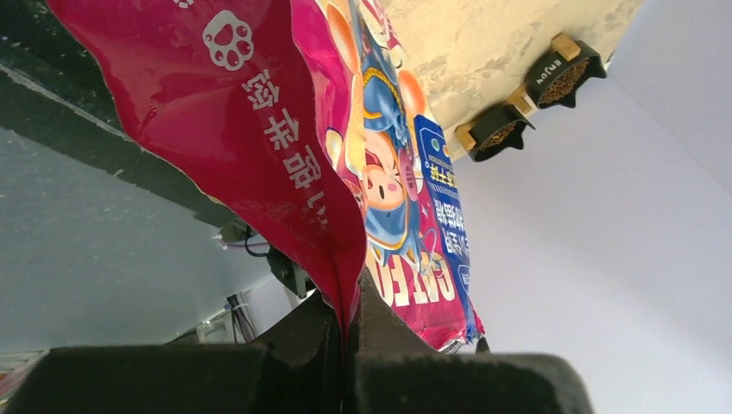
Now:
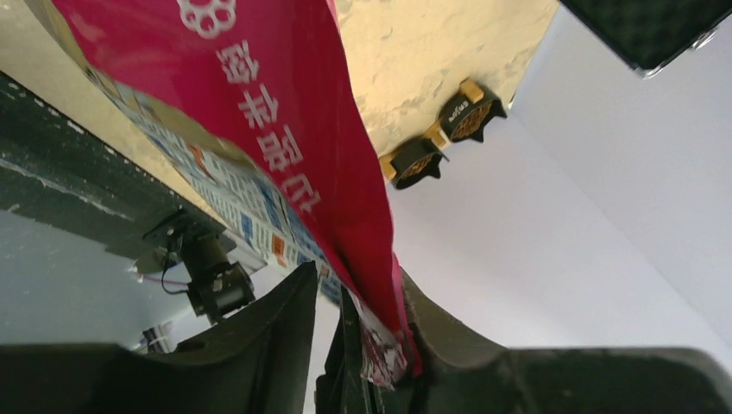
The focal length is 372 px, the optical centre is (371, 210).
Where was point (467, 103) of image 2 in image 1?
[559, 61]
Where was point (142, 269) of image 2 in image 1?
[226, 237]
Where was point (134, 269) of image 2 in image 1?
[219, 237]
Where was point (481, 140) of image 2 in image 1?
[572, 105]
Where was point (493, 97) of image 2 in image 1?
[591, 54]
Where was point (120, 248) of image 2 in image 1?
[206, 216]
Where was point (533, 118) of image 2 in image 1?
[635, 79]
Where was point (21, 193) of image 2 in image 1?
[123, 158]
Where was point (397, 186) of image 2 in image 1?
[476, 158]
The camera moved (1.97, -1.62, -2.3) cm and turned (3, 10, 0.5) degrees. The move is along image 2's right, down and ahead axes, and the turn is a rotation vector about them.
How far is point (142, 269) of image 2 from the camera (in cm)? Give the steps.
In image 1: (226, 237)
Lens distortion: small
Without the rotation = (226, 237) rotated by (-3, -10, -0.5) degrees = (144, 262)
Parallax in y = 262 - 269 = -7 px, too small to triangulate
Estimated depth ~ 58.0 cm
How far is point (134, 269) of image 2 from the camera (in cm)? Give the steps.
In image 1: (219, 237)
Lens distortion: small
Without the rotation = (219, 237) rotated by (-3, -10, -0.5) degrees = (136, 262)
Parallax in y = 262 - 269 = -7 px, too small to triangulate
Estimated depth ~ 57.4 cm
